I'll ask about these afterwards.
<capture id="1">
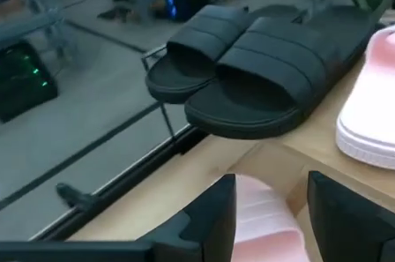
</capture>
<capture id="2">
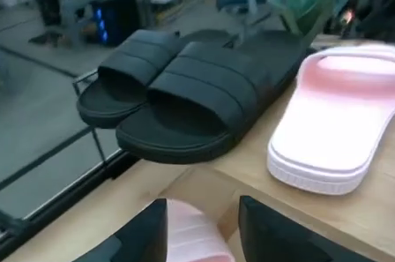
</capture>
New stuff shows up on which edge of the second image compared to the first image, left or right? Right
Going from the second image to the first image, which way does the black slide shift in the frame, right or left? Right
